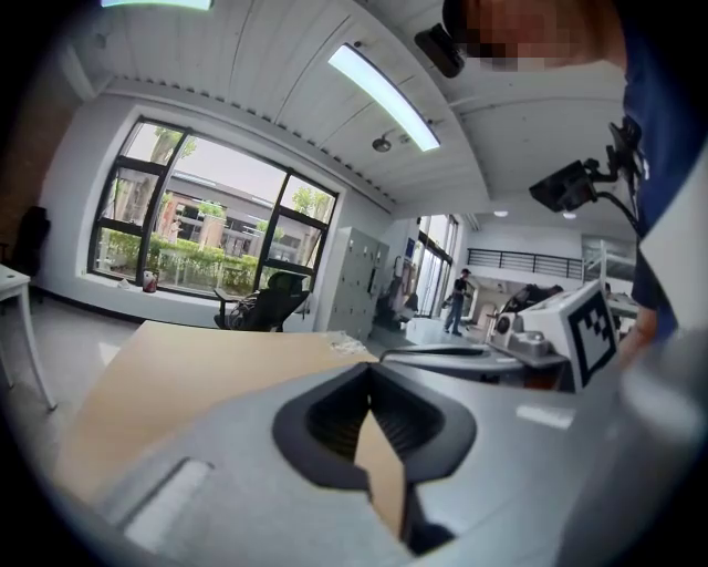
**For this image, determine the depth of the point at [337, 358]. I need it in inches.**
Along the camera's viewing axis, the point at [337, 358] is 27 inches out.

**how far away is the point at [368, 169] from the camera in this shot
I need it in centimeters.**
In this image, the depth of the point at [368, 169] is roughly 233 centimeters.

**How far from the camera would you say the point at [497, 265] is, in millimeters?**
In this image, the depth of the point at [497, 265] is roughly 4585 millimeters.

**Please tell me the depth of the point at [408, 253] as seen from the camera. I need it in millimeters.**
From the lens, the point at [408, 253] is about 3929 millimeters away.

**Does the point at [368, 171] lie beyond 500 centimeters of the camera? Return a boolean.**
False

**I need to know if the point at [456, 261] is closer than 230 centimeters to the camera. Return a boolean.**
False

